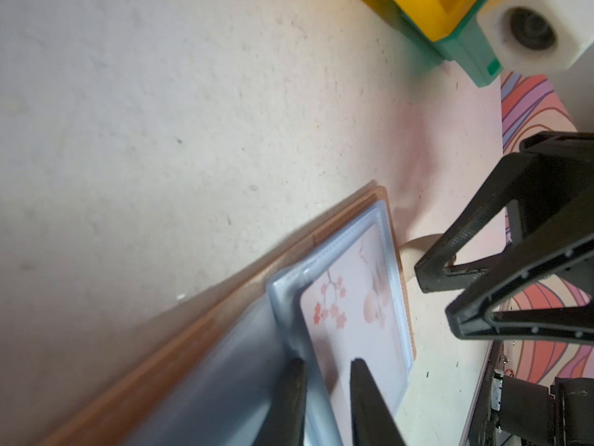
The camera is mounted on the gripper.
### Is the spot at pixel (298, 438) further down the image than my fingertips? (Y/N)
Y.

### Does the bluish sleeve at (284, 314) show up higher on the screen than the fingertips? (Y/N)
Y.

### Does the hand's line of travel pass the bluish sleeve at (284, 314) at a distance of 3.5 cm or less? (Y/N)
Y

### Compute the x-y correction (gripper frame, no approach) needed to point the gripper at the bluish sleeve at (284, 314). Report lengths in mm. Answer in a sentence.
The alignment correction needed for the bluish sleeve at (284, 314) in the tool frame is 14 mm to the left and 20 mm up.

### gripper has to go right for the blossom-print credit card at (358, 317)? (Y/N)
Y

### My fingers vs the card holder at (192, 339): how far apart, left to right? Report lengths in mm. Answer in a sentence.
The horizontal offset in the image from the tool tip to the card holder at (192, 339) is 34 mm to the left.

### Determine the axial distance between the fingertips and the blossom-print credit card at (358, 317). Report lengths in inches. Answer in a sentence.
Along the gripper's pointing direction, the blossom-print credit card at (358, 317) lies ahead of the fingertips by 1.2 in.

